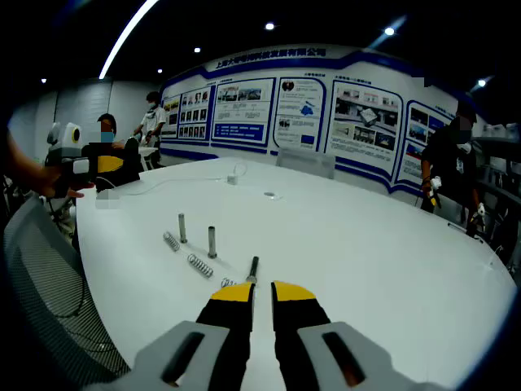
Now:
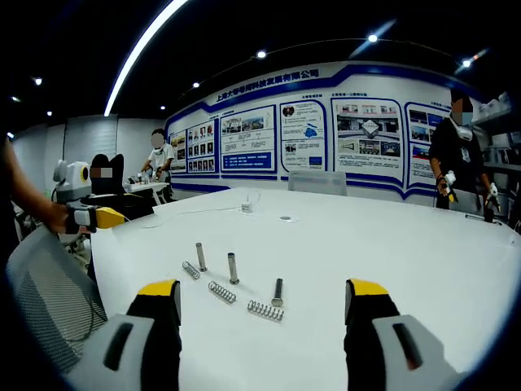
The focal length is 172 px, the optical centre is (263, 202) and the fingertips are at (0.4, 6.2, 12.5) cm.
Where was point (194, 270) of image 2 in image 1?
[174, 242]
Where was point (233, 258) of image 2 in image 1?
[213, 232]
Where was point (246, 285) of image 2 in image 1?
[223, 260]
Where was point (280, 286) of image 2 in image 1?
[256, 264]
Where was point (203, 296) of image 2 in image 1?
[182, 268]
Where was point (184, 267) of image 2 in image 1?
[165, 238]
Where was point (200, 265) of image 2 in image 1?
[181, 237]
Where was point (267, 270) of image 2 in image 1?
[246, 245]
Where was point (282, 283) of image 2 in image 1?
[257, 261]
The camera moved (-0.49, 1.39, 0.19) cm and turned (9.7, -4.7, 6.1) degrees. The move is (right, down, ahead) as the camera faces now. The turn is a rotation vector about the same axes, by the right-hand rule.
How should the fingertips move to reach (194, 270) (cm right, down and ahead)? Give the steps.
In image 1: (174, 242)
Lens distortion: too large to triangulate
Depth by eye ≈ 28.5 cm
Right of the camera ≈ -12.9 cm
Down from the camera ≈ 12.9 cm
Offset = (right, down, depth) − fingertips = (-12.9, 12.9, 28.5) − (0.4, 6.2, 12.5) = (-13.3, 6.7, 16.0) cm
Between the fingers? no
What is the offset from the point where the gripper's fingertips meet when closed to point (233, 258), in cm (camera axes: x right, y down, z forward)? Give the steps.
In image 1: (213, 232)
Lens distortion: too large to triangulate
Depth by eye ≈ 26.3 cm
Right of the camera ≈ -4.8 cm
Down from the camera ≈ 9.1 cm
Offset = (right, down, depth) − fingertips = (-4.8, 9.1, 26.3) − (0.4, 6.2, 12.5) = (-5.2, 2.9, 13.8) cm
Between the fingers? no
